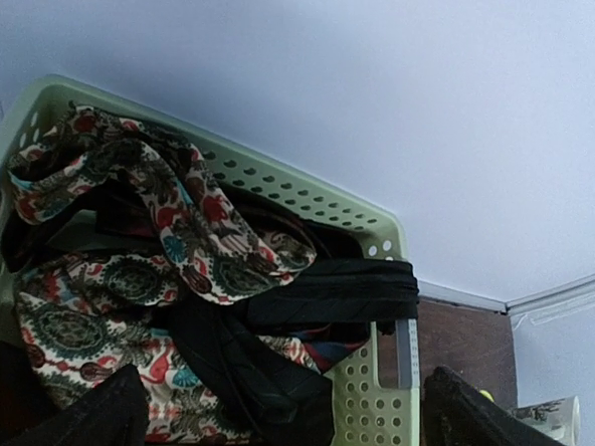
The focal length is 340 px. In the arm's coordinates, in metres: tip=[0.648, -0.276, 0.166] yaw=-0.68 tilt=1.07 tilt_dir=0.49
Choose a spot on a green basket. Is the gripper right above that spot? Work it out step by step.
Green basket: pixel (375, 415)
Spot straight below the gripper: (175, 384)
Offset right in the image ~ 0.156 m
Offset up in the image ~ -0.023 m
Image right, in the arm's axes = (cos(yaw), sin(yaw)) = (cos(-0.68), sin(-0.68)) = (0.778, -0.629)
Image up, in the arm's axes = (-sin(yaw), cos(yaw)) = (0.629, 0.778)
Move = offset right * image right + offset up * image up = 0.156 * (0.778, -0.629) + (-0.023) * (0.629, 0.778) = (0.107, -0.116) m
Target = tip + move = (0.648, -0.276) + (0.107, -0.116) = (0.755, -0.392) m
Distance to move = sqrt(0.107**2 + (-0.116)**2) = 0.158 m
Lined up (within 0.02 m)? 0.158 >= 0.02, so no
